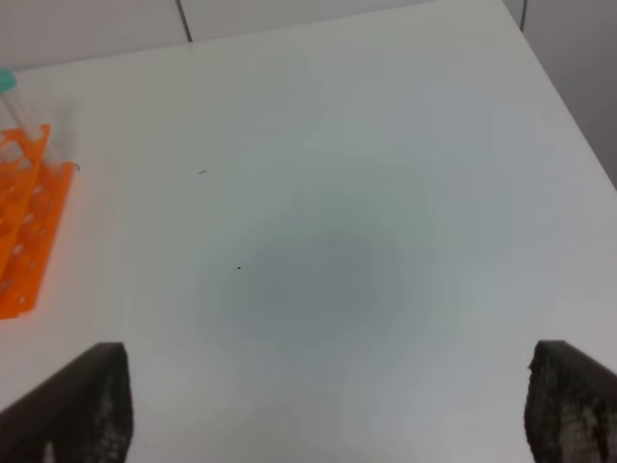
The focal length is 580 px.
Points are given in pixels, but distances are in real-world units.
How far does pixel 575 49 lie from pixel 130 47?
56.1 cm

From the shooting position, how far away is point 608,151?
90.7 cm

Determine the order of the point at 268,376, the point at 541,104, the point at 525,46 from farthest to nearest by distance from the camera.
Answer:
1. the point at 525,46
2. the point at 541,104
3. the point at 268,376

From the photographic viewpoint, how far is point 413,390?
385mm

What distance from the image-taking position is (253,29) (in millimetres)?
689

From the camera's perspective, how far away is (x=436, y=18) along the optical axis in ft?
2.17

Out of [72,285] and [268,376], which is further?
[72,285]

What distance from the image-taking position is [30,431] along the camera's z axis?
8.1 cm

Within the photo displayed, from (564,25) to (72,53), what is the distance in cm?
60.0

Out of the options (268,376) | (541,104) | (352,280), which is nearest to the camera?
(268,376)

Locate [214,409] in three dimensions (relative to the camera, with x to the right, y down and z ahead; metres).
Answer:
(-0.062, 0.117, 0.394)

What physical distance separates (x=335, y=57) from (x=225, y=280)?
1.005 ft

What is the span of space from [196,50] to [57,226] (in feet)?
0.92

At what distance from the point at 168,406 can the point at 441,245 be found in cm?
23.5

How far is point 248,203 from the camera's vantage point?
1.683 feet

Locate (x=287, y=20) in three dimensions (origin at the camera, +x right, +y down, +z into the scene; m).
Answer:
(-0.022, -0.251, 0.685)

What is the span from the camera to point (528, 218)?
1.520 feet

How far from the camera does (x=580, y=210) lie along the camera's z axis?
46.2cm

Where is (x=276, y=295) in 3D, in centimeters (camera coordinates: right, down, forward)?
(-2.3, 4.6, 44.6)

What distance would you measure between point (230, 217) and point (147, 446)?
0.653 feet

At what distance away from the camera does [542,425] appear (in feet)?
0.36

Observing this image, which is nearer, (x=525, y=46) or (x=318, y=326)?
(x=318, y=326)

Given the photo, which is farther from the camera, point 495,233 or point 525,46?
point 525,46
